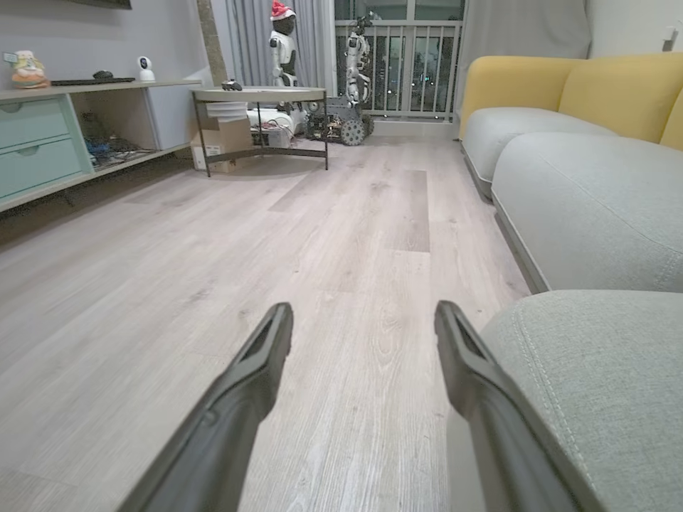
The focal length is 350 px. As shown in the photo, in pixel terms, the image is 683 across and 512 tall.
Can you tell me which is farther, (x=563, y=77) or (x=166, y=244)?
(x=563, y=77)

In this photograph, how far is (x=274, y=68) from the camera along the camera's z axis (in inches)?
125.92

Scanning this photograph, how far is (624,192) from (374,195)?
1.261 metres

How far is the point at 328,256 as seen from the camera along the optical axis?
1261mm

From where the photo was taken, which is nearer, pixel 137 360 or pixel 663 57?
pixel 137 360

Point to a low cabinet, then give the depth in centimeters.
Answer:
(12, 142), 130.4 centimeters

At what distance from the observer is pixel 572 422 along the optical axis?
249mm

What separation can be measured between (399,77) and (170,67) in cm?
227.4

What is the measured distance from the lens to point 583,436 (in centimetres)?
23.6

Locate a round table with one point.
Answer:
(257, 96)

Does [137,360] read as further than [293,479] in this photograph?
Yes

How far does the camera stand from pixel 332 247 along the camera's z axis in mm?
1327

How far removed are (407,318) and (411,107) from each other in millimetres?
3488

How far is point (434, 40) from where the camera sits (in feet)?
11.589

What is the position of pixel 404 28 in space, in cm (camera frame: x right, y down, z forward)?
(64.3, -231.9, 357.2)

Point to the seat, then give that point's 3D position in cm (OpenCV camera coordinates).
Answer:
(652, 384), at (24.0, 9.9, 25.8)

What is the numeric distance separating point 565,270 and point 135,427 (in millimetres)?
910

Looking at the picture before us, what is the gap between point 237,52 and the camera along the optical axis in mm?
3258

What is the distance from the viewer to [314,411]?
683 mm

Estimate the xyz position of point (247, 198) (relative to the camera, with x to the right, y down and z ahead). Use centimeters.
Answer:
(-48.5, -29.9, 187.1)
